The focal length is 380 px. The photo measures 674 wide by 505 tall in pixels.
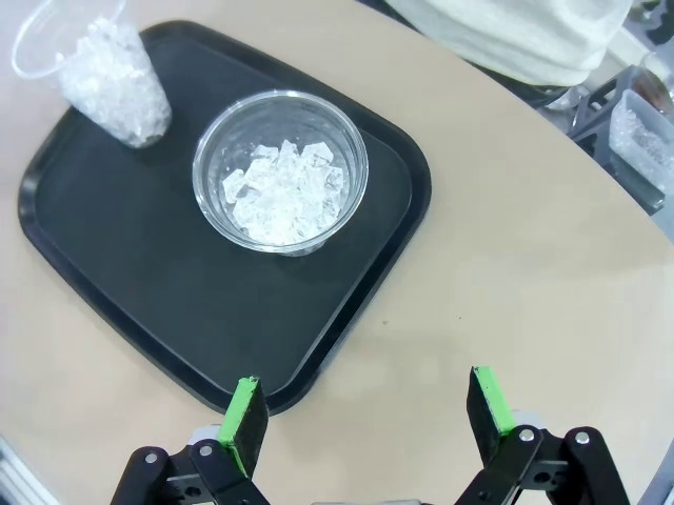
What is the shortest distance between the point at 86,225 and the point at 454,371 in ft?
1.110

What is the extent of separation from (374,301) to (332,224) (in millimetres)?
108

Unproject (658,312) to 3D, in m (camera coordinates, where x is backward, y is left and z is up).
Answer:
(-0.293, -0.339, -0.052)

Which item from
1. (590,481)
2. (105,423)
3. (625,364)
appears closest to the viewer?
(590,481)

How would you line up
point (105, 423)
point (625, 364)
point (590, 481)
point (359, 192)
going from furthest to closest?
point (625, 364) → point (105, 423) → point (359, 192) → point (590, 481)

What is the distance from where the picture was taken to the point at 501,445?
87 mm

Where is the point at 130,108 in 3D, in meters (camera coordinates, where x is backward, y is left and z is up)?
(-0.237, 0.155, 0.116)

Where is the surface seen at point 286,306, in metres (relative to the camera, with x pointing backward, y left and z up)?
(-0.281, 0.038, -0.033)

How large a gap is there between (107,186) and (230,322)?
0.169m

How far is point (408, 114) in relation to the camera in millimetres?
313

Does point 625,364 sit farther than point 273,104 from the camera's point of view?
Yes

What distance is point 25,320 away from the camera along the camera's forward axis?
0.270 m

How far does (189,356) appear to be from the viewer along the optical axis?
273 millimetres

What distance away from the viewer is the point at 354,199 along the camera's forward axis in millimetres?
187

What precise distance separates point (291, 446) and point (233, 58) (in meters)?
0.347

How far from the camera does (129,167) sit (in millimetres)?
295

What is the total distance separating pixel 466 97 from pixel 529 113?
69 mm

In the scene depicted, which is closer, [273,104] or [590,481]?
[590,481]

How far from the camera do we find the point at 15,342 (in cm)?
26.6

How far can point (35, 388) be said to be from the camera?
0.261 meters

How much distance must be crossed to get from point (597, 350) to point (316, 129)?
30.8 centimetres

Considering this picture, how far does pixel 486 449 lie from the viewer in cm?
10.1
